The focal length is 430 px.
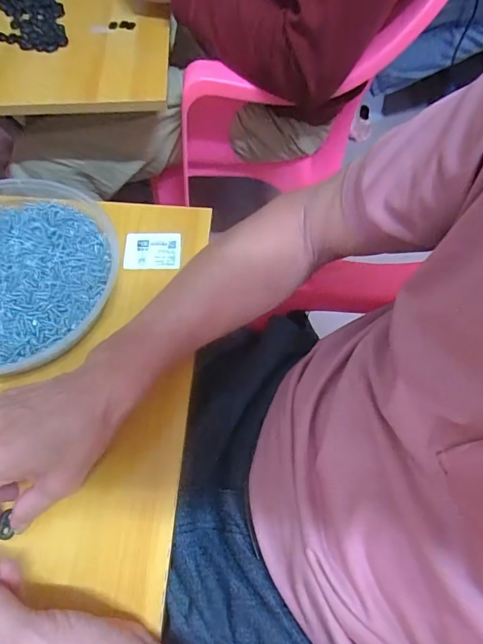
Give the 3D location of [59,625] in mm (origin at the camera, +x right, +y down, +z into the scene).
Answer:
(-102, 170, 225)

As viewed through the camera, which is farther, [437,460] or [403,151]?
[403,151]

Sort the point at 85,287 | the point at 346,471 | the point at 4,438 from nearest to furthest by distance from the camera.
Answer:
the point at 4,438 < the point at 346,471 < the point at 85,287

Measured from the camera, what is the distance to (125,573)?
11.96 inches

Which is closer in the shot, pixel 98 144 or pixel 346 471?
pixel 346 471

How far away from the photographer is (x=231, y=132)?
75.6cm

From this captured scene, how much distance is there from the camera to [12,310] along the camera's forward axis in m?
0.38

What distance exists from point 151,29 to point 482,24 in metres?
0.91

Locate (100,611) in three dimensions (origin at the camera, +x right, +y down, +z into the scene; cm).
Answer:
(-9.9, 20.3, 28.3)

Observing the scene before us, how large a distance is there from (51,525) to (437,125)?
0.40m

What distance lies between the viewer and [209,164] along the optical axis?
2.687 ft

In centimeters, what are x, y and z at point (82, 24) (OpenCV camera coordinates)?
(-24.9, -45.8, 68.2)

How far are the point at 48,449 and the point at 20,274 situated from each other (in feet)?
0.65

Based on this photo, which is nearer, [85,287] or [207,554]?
[207,554]

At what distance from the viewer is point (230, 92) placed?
653 mm

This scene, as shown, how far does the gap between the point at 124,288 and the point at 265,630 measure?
0.32 metres

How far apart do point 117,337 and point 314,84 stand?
0.49 m

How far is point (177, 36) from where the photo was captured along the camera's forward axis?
70.4 centimetres

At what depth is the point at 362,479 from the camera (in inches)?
11.39

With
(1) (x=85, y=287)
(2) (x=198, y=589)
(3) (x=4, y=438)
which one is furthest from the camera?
(1) (x=85, y=287)

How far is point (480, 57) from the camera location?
4.089ft

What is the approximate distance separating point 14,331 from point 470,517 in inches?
14.39

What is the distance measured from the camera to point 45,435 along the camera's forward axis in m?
0.27
